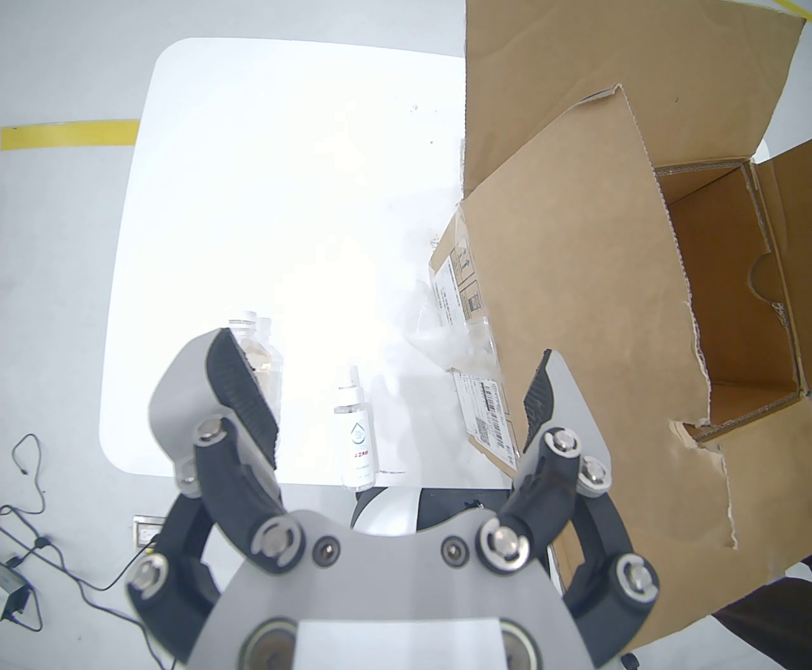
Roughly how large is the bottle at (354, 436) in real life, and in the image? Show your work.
Real size ≈ 14.0 cm
Endpoints: (344, 367), (362, 491)
Size in pixels = √((362 − 344)² + (491 − 367)²) = 125 px
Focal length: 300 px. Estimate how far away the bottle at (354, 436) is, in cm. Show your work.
Depth = focal length × real size / size in pixels = 300 × 14.0 / 125 = 33.6 cm
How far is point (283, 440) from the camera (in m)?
0.368
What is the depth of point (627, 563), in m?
0.063
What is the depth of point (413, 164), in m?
0.401
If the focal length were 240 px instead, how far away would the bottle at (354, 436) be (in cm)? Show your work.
Depth = focal length × real size / size in pixels = 240 × 14.0 / 125 = 26.9 cm
